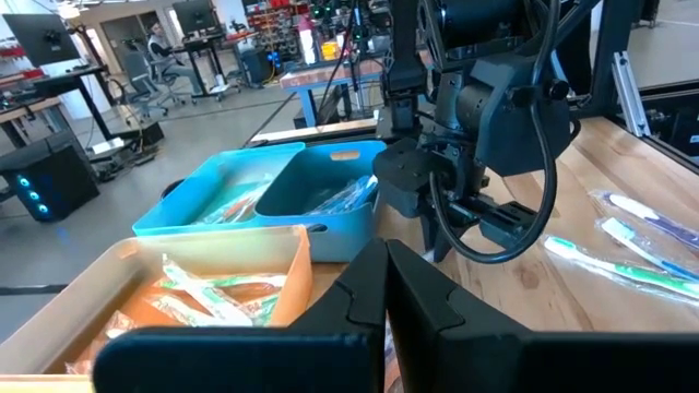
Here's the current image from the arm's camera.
Q1. Which one is deeper in the image, point (144, 299) or point (271, 50)?
A1. point (271, 50)

Q2. Work out how far point (459, 149) is from the camera's viewpoint. Roughly is fine. Don't use digits.
A2. thirty-one centimetres

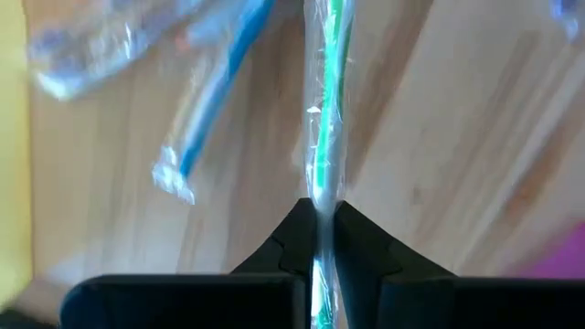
Q3. Which one is deeper in the image, point (501, 81) or point (84, 236)?
A3. point (84, 236)

Q4. Work out how far point (409, 178) is from the camera's viewpoint. Roughly is fine. Don't use digits.
A4. eighteen centimetres

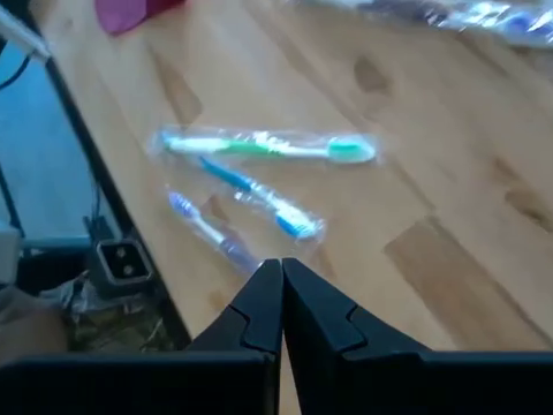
Q5. Which one is deeper in the image, point (281, 270) or point (257, 311)?
A5. point (281, 270)

Q6. Work out how far point (365, 334) is from the camera's viewpoint. Roughly is fine. Don't use digits.
A6. six centimetres

